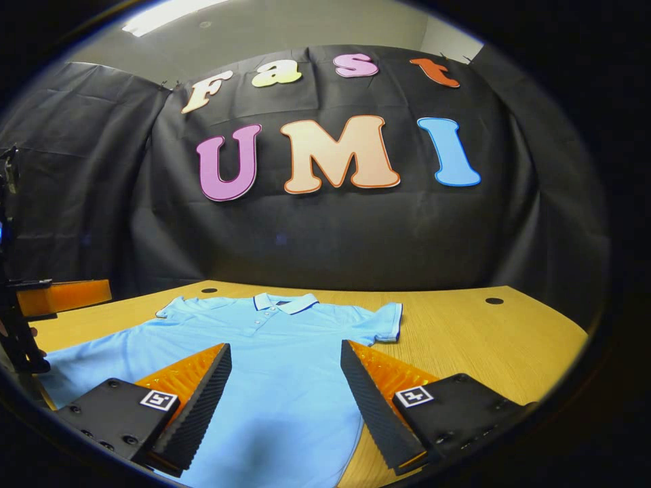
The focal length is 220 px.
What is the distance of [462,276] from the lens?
578mm

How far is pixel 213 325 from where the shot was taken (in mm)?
347

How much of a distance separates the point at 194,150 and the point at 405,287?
0.972 meters

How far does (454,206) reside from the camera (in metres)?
0.570

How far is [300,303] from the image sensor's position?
496 millimetres

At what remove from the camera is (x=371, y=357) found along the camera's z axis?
11.7 cm

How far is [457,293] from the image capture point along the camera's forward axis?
0.516 m

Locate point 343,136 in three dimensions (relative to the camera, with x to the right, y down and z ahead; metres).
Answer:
(0.074, -0.396, 0.626)

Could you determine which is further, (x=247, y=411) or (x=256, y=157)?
(x=256, y=157)

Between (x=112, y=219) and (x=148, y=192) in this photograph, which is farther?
(x=148, y=192)

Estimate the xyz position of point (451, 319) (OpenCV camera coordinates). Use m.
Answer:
(0.269, 0.169, 0.364)

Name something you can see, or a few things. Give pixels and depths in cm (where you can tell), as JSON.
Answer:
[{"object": "shirt", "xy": [266, 367], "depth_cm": 23.7}, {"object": "table", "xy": [484, 339]}]

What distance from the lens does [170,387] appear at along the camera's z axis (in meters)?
0.061

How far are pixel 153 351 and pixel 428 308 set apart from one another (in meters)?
0.555

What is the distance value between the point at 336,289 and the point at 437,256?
1.108 feet

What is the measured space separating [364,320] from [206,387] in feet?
1.184

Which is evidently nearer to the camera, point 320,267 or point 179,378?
point 179,378

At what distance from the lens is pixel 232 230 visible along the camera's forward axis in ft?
2.306
